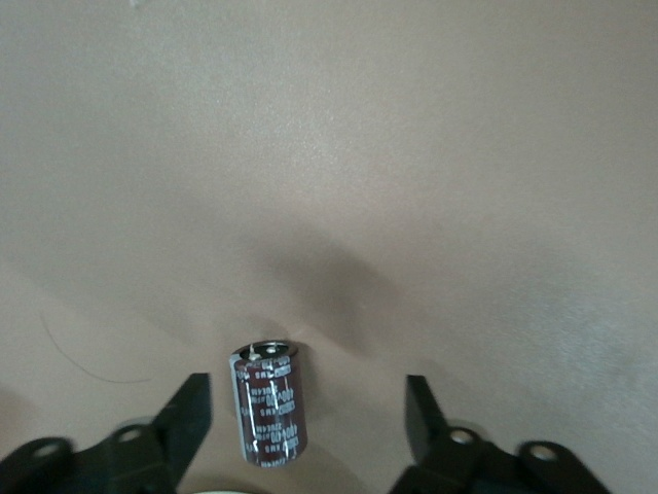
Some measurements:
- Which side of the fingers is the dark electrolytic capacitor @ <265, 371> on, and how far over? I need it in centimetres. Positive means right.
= -1.7
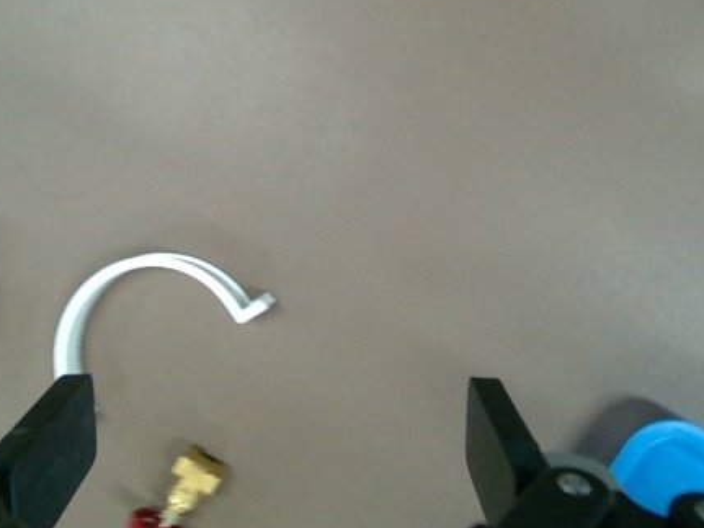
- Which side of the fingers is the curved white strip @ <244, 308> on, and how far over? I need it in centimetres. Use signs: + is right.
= -4.8
